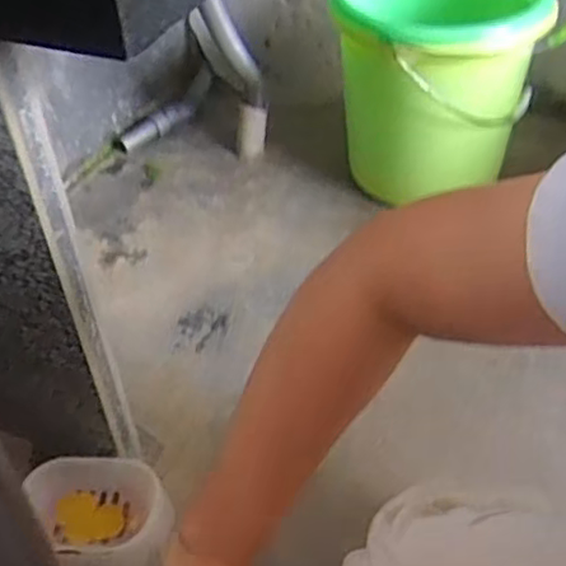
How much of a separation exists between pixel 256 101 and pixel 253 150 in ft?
0.47

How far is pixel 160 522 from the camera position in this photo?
30.30 inches

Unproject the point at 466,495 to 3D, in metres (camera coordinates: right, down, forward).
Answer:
(0.214, 0.248, 0.868)

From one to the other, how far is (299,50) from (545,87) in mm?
485

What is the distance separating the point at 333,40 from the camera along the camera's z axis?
1.45m

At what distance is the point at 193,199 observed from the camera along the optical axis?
124.7cm

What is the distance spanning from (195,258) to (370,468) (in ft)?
1.44

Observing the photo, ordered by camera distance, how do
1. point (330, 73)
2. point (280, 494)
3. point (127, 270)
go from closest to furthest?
point (280, 494)
point (127, 270)
point (330, 73)

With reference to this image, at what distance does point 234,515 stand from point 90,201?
2.876 feet

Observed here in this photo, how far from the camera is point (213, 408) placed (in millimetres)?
954

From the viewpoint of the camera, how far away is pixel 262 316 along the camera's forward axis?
3.386 feet

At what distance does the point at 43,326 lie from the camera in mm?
707

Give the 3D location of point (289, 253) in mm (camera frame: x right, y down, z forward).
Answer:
(10, -46, 1143)

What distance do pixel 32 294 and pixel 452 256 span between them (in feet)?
1.40

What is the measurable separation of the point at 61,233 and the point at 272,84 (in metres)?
0.99

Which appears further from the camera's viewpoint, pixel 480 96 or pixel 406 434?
pixel 480 96

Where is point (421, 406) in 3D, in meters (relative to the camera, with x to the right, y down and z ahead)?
(0.167, 0.148, 0.893)

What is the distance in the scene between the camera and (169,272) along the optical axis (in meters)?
1.13

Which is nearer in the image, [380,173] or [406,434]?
[406,434]

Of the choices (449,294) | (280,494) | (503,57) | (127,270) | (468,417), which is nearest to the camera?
(449,294)

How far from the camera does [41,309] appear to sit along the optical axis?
27.19 inches

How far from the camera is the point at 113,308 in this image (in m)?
1.07

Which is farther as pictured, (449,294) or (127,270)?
(127,270)
